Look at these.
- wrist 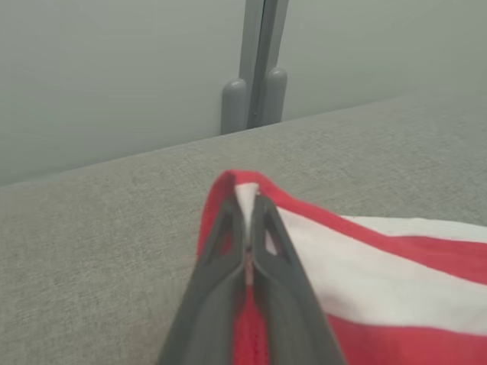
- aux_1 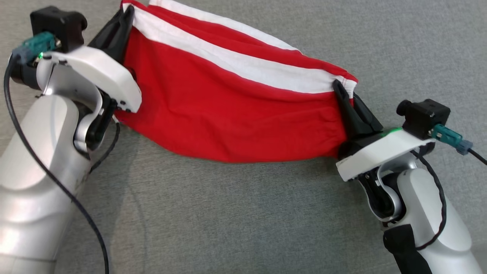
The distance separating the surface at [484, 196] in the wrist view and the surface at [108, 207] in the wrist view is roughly 24.2 centimeters.
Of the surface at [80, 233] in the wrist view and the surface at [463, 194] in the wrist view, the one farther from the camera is the surface at [463, 194] in the wrist view.
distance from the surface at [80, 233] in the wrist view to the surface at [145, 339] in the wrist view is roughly 7.2 centimeters
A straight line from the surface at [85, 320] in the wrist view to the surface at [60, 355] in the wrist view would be 1.6 centimeters long.
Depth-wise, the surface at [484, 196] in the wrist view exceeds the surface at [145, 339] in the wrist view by 8.7 centimeters.
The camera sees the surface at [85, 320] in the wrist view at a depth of 16.4 centimeters.
